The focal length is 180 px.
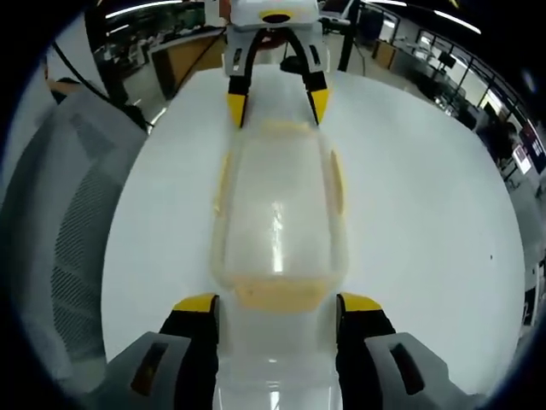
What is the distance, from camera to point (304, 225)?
157mm

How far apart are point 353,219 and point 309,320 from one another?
0.100 m

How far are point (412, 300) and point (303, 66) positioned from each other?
0.898 ft

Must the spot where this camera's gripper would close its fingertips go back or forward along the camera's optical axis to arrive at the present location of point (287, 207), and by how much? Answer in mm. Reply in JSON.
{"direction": "forward", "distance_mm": 37}

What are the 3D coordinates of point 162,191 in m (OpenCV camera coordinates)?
(-0.123, -0.019, 0.168)

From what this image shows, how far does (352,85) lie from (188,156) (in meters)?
0.372

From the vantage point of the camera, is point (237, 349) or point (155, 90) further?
point (155, 90)

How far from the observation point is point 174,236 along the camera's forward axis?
5.81 inches

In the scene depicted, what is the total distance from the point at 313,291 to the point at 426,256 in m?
0.142

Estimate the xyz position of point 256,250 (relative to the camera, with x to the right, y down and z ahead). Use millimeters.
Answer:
(-16, 34, 146)

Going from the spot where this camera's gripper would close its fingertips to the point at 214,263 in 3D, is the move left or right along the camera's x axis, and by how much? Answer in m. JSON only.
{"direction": "left", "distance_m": 0.062}

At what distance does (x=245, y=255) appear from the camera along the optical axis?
0.469 feet

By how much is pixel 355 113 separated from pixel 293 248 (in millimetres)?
248

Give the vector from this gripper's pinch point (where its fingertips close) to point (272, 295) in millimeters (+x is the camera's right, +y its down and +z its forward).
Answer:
(-14, 12, 1)

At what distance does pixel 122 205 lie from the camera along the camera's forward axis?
0.158 m

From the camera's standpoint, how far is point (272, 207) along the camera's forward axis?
6.46 inches

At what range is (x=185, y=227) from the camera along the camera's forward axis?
15.2 centimetres

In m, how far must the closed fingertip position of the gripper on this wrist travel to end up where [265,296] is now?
0.023

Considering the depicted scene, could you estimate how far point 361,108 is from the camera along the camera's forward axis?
0.261m

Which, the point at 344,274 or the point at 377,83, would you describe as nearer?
the point at 344,274

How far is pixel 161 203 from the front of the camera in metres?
0.161

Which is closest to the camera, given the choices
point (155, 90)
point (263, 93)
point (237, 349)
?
point (237, 349)

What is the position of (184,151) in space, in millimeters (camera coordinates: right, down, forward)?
(-112, -71, 194)

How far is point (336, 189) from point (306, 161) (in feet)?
0.146

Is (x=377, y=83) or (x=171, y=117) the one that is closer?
(x=171, y=117)

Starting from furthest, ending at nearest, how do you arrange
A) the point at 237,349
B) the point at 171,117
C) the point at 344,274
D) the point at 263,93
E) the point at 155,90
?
the point at 155,90, the point at 263,93, the point at 171,117, the point at 344,274, the point at 237,349

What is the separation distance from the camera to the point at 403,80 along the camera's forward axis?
7.395 feet
